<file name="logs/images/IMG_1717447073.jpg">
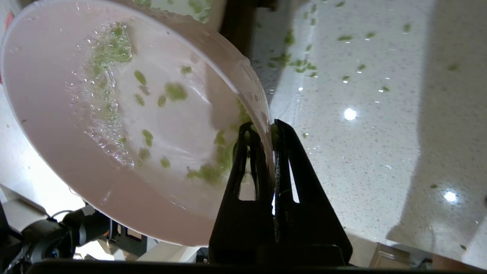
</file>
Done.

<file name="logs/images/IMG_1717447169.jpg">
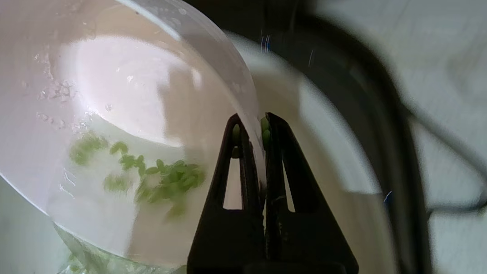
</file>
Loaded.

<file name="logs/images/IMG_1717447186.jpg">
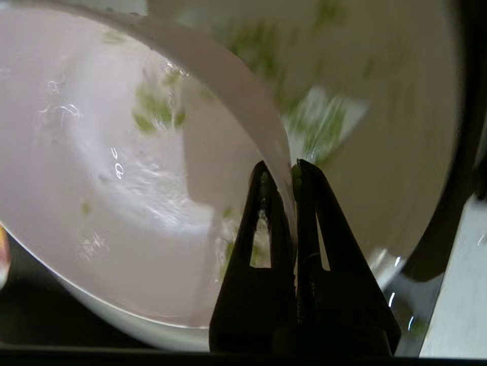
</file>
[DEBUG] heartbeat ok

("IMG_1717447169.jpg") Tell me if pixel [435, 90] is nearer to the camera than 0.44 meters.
Yes
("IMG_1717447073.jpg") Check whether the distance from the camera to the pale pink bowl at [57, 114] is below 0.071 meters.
No
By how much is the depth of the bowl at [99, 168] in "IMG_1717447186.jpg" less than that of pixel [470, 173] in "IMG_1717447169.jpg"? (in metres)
0.116 meters
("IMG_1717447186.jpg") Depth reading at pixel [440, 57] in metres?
Approx. 0.243 meters
